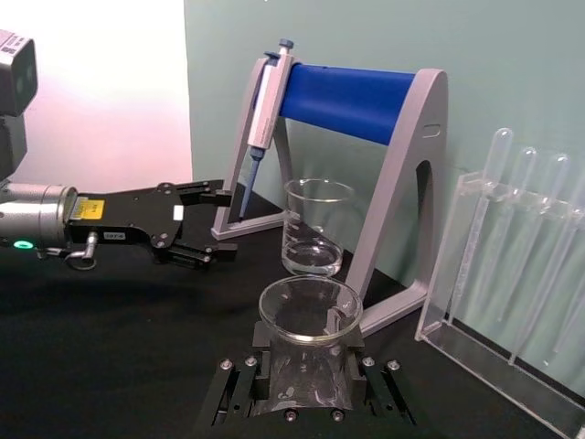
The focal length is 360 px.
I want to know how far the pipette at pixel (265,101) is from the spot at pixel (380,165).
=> From the pipette at pixel (265,101) to the spot at pixel (380,165) it is 177 mm.
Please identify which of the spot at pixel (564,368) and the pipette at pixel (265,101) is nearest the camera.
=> Between the spot at pixel (564,368) and the pipette at pixel (265,101), the one that comes first in depth is the spot at pixel (564,368).
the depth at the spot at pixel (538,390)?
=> The spot at pixel (538,390) has a depth from the camera of 336 mm.
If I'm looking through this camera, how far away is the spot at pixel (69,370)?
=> The spot at pixel (69,370) lies at roughly 321 mm from the camera.
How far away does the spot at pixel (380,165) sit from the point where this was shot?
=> The camera is separated from the spot at pixel (380,165) by 495 mm.
